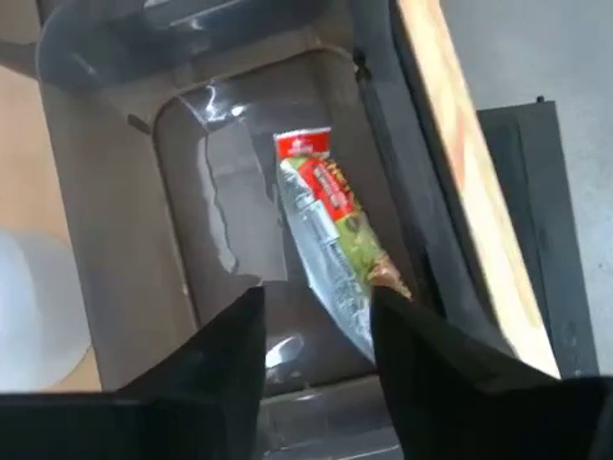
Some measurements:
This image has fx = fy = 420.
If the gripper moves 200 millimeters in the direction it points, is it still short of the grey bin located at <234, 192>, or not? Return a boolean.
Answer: False
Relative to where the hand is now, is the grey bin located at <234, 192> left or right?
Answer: Left
